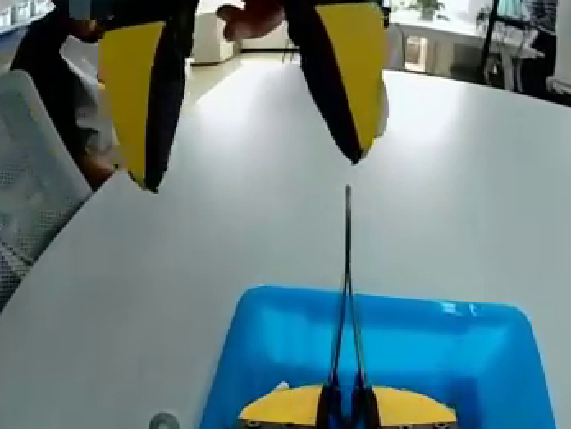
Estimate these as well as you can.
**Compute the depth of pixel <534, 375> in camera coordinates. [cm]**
9.6 cm

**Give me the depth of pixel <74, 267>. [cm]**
23.0 cm

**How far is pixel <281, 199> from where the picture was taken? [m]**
0.285 m

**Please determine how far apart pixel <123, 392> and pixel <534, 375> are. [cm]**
19.3 cm

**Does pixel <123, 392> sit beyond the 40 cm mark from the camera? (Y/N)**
N

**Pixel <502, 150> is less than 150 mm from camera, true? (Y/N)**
N

